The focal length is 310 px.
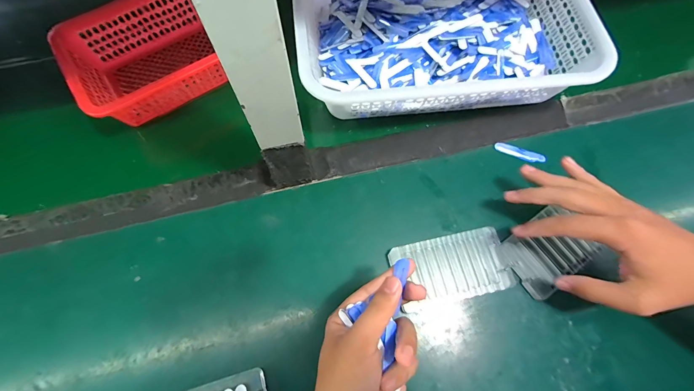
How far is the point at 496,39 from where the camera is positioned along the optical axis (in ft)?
1.398

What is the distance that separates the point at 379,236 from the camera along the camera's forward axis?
0.361 m

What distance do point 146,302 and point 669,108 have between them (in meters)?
0.692

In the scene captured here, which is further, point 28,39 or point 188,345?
point 28,39

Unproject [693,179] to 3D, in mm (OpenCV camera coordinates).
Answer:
(485, -22, 440)

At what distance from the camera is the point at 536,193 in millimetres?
319

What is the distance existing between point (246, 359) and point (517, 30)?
0.537 meters

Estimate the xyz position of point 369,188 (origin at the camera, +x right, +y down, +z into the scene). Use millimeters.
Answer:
(28, -8, 378)

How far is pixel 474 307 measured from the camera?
0.332 meters

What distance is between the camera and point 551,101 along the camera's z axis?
42.4 cm

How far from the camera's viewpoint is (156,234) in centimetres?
35.3

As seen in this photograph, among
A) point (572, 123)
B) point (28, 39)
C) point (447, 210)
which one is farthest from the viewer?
point (28, 39)

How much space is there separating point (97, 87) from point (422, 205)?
42.7 cm

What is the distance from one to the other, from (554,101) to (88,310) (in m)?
0.612

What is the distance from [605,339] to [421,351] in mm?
194

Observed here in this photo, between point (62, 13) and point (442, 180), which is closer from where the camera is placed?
point (442, 180)

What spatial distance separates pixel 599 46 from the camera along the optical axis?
0.374m

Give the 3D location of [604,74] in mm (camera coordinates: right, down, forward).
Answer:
(284, -133, 346)

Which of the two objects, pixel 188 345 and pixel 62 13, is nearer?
pixel 188 345

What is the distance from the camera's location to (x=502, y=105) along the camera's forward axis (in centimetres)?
41.5

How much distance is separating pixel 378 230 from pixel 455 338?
0.135 metres

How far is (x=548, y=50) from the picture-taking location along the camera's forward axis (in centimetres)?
43.1

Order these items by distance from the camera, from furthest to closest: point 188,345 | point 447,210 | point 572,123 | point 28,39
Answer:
point 28,39, point 572,123, point 447,210, point 188,345
